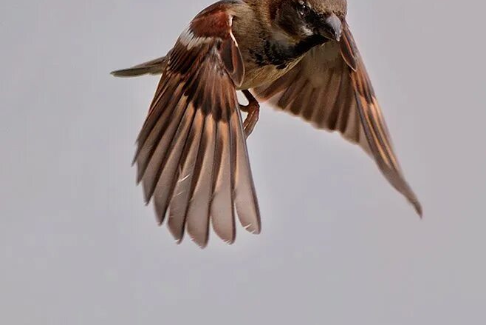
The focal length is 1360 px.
Give me the depth of the sparrow. Use inches.
22.3
